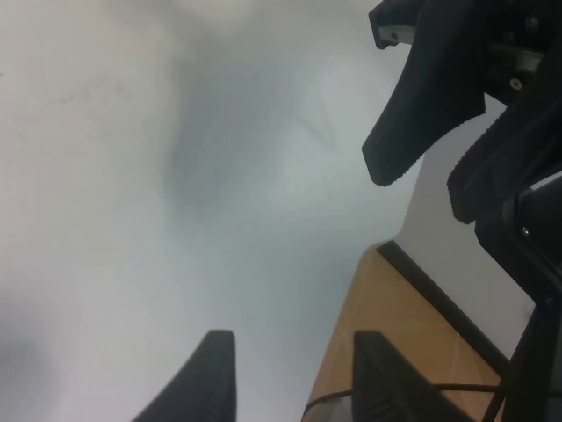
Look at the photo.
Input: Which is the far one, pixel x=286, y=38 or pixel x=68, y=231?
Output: pixel x=286, y=38
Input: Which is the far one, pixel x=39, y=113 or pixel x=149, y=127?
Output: pixel x=149, y=127
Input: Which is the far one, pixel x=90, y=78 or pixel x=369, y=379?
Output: pixel x=90, y=78
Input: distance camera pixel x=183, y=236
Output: 27.1 centimeters or so.
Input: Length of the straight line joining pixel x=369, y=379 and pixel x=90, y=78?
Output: Straight line: 23.3 centimeters.
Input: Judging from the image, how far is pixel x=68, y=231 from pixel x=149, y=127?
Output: It comes to 8.0 centimeters.
